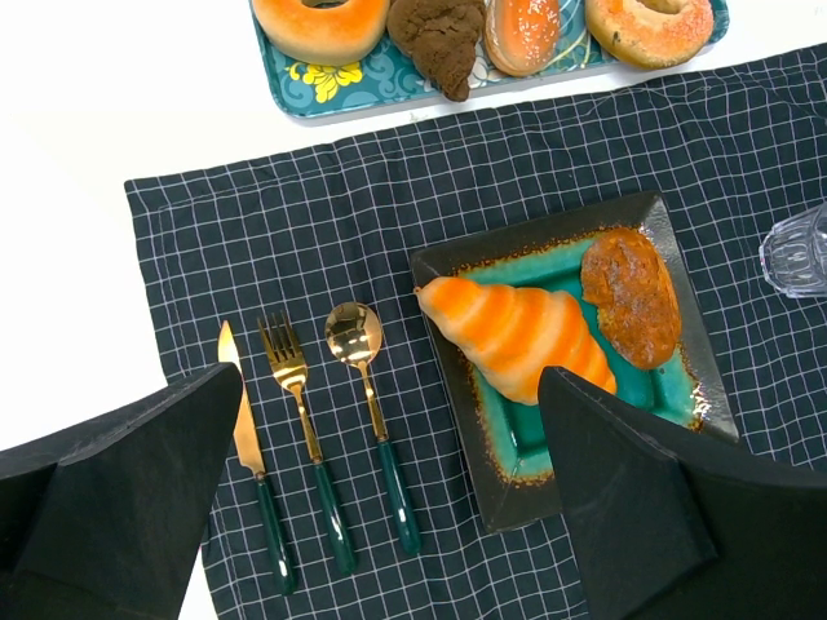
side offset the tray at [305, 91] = left: 2.9 inches
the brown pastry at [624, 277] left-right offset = right: 6.3 inches
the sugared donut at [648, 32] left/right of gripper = right
